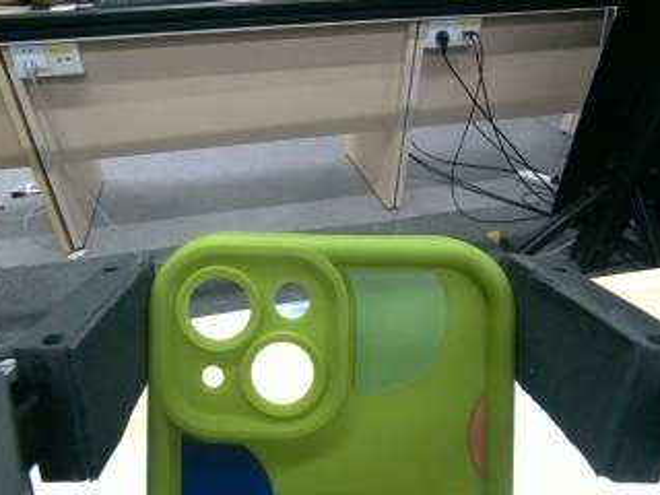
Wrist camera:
Q1. Can you see a lime-green phone case? (yes/no)
A1. Yes

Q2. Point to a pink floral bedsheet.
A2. Not in this picture

Q3. How far is the point at (650,161) located from the point at (347,436)? In feet, please. Just the number.
A3. 4.7

